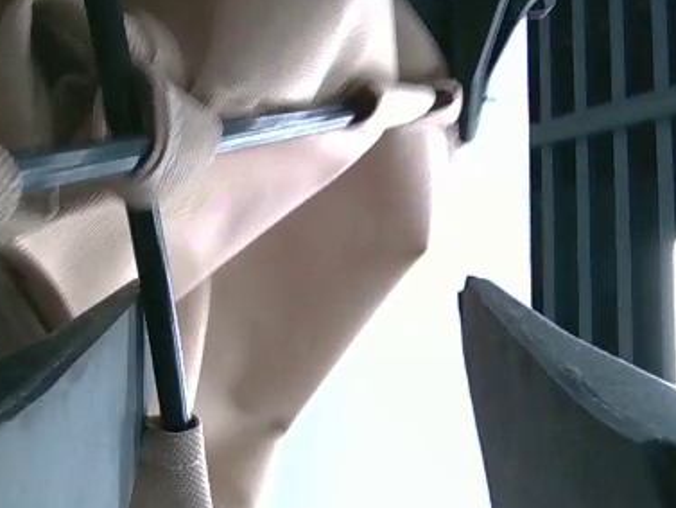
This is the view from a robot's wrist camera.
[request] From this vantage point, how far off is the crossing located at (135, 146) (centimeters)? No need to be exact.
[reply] 12 cm
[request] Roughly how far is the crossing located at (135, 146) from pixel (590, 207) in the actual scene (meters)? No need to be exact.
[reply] 2.32 m
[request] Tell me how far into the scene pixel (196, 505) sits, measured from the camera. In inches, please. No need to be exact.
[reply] 6 in
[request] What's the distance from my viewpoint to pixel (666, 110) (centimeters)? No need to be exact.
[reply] 204 cm
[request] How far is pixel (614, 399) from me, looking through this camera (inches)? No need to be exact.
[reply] 3 in
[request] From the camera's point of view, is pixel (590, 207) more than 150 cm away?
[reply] yes
